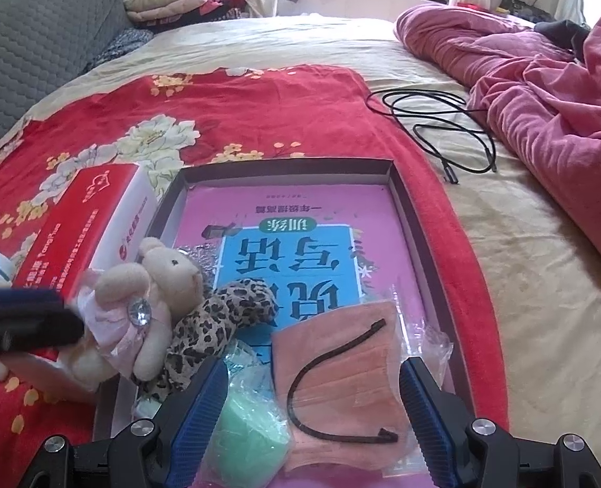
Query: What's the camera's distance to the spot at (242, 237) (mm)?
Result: Around 289 mm
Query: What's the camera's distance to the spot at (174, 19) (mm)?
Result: Around 1444 mm
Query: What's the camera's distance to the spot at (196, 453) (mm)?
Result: Around 75 mm
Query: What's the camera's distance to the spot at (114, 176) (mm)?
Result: Around 231 mm
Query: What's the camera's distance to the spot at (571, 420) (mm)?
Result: Around 159 mm
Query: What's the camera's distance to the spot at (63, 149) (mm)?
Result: Around 476 mm
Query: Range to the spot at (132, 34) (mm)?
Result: Around 1251 mm
